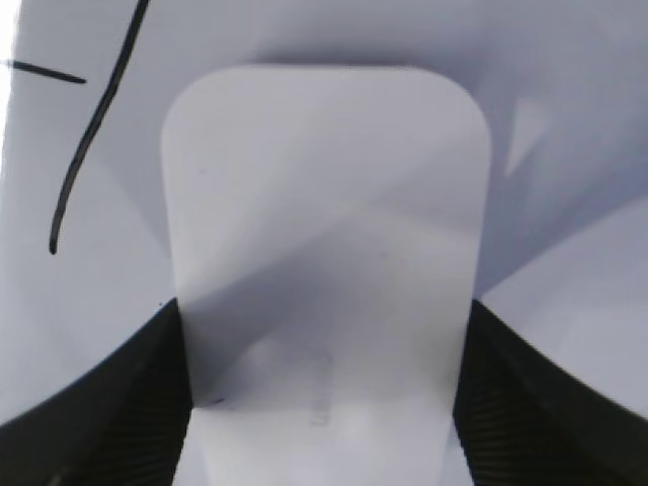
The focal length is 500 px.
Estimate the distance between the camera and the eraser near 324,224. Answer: 9.8 centimeters
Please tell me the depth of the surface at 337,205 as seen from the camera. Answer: 9.7 centimeters
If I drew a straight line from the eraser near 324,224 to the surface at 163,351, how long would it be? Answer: 3.9 centimeters
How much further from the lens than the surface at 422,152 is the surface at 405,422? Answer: 2.2 centimeters
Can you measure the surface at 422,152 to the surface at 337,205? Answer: 1.9 centimeters
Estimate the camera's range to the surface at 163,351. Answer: 9.5 centimeters
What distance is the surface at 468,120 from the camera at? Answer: 9.2 centimeters
